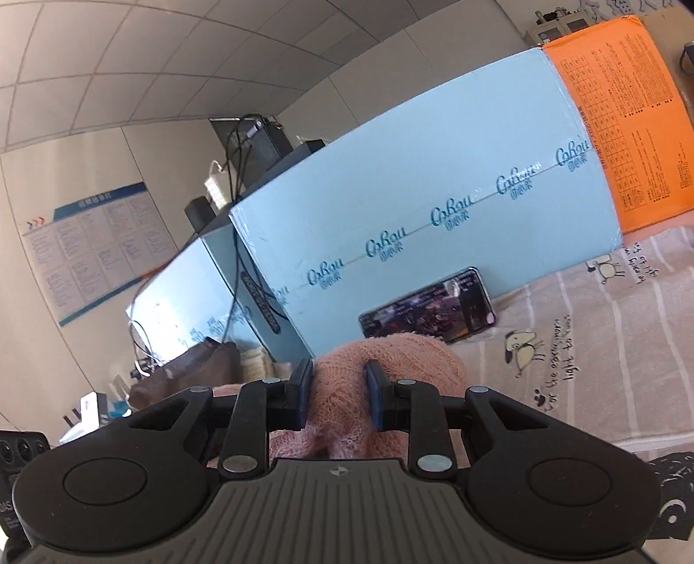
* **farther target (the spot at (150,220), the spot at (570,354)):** The spot at (150,220)
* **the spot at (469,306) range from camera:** 36.6 cm
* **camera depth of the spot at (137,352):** 70.5 cm
